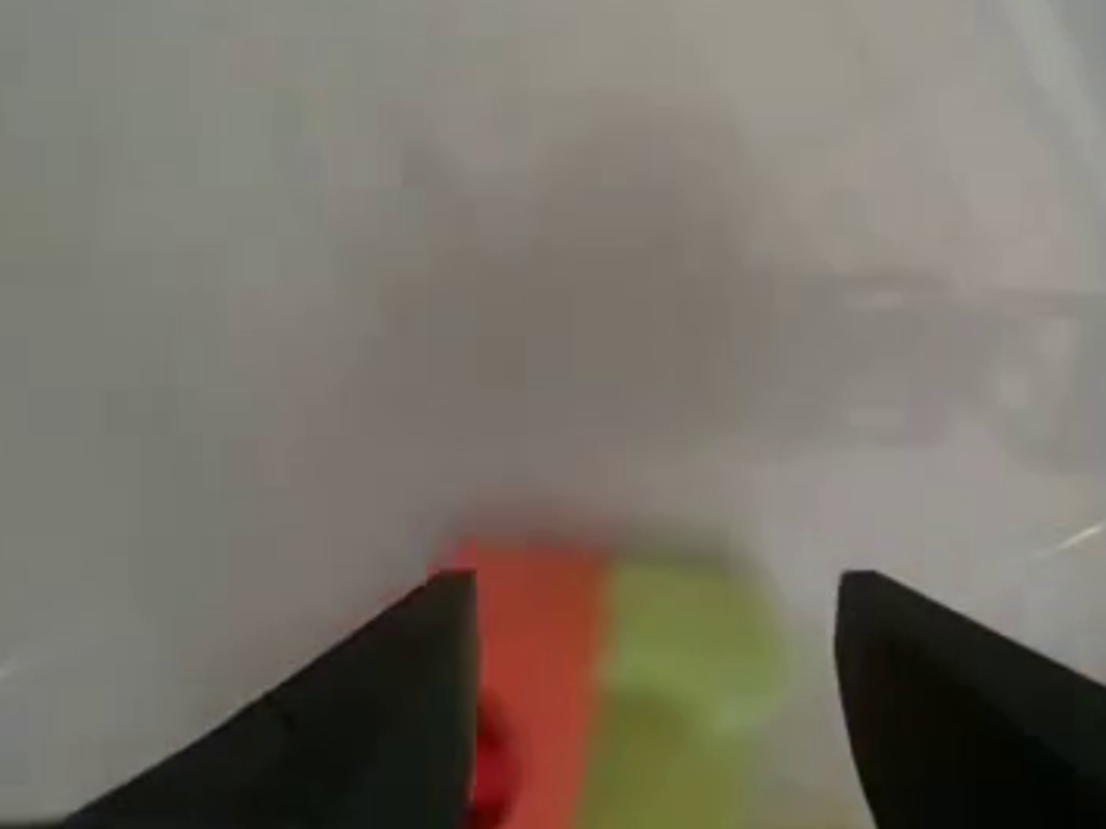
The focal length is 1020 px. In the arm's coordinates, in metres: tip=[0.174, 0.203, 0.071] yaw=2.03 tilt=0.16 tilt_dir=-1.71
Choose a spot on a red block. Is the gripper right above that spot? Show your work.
Red block: pixel (531, 705)
Spot straight below the gripper: (691, 445)
Offset right in the picture ≈ -0.023 m
Offset up in the picture ≈ -0.035 m
Picture right, in the arm's axes = (cos(yaw), sin(yaw)) = (cos(2.03), sin(2.03)) = (-0.443, 0.896)
Picture up, in the arm's axes = (-sin(yaw), cos(yaw)) = (-0.896, -0.443)
Move = offset right · picture right + offset up · picture up = -0.023 · (-0.443, 0.896) + (-0.035) · (-0.896, -0.443) = (0.042, -0.005) m
New position = tip + move = (0.174, 0.203) + (0.042, -0.005) = (0.216, 0.198) m
Length of the move = √(0.042² + (-0.005)²) = 0.042 m
Lined up (within 0.02 m)? 0.042 ≥ 0.02, so no
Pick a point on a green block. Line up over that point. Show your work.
Green block: pixel (677, 730)
Spot straight below the gripper: (691, 445)
Offset right in the picture ≈ 0.000 m
Offset up in the picture ≈ -0.041 m
Picture right, in the arm's axes = (cos(yaw), sin(yaw)) = (cos(2.03), sin(2.03)) = (-0.443, 0.896)
Picture up, in the arm's axes = (-sin(yaw), cos(yaw)) = (-0.896, -0.443)
Move = offset right · picture right + offset up · picture up = 0.000 · (-0.443, 0.896) + (-0.041) · (-0.896, -0.443) = (0.037, 0.018) m
New position = tip + move = (0.174, 0.203) + (0.037, 0.018) = (0.211, 0.221) m
Length of the move = √(0.037² + 0.018²) = 0.041 m
Lined up before the move (within 0.02 m)? 0.041 ≥ 0.02, so no
